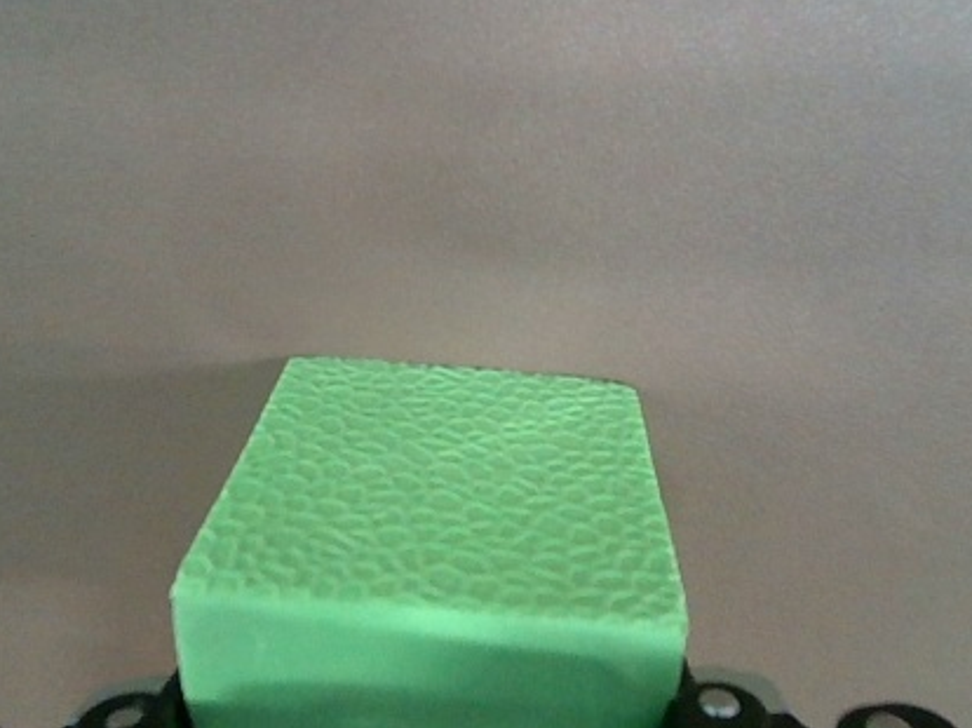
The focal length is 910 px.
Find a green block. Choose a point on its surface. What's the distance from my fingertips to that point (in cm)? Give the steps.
Where the fingertips would meet: pixel (446, 611), depth ~ 16.4 cm
Green block: pixel (430, 611), depth ~ 10.6 cm
Forward = object depth - fingertip depth = 10.6 - 16.4 = -5.8 cm
Right of the fingertips ~ 0.2 cm
Down from the fingertips ~ -2.1 cm
Total distance = sqrt(forward**2 + right**2 + down**2) = sqrt((-5.8)**2 + 0.2**2 + (-2.1)**2) = 6.2 cm
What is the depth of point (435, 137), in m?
0.14
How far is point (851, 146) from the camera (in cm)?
14.4
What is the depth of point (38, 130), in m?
0.14
